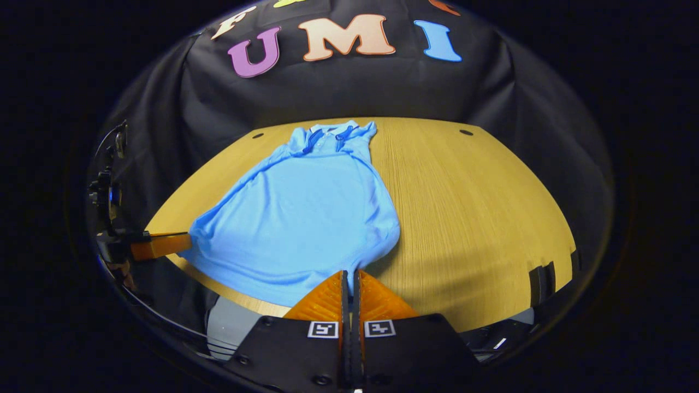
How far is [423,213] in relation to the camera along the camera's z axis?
0.249 meters

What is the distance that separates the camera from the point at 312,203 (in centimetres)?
28.9

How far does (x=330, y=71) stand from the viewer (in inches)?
19.69

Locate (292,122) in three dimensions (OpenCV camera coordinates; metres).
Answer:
(-0.264, -0.413, 0.703)

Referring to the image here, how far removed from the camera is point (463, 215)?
0.771ft

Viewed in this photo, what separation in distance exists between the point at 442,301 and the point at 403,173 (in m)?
0.265

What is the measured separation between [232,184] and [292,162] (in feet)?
0.560

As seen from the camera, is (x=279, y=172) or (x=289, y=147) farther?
(x=289, y=147)

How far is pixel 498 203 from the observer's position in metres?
0.241

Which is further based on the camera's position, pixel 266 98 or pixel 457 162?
pixel 266 98

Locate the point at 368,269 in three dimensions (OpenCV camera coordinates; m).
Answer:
(0.023, 0.094, 0.194)

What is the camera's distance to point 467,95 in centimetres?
48.1

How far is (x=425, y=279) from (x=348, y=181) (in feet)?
0.754

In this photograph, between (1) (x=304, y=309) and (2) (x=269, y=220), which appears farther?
(2) (x=269, y=220)

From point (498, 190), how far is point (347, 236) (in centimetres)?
32.6

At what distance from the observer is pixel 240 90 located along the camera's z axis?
507 millimetres

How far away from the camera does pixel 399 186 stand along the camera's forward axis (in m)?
0.300

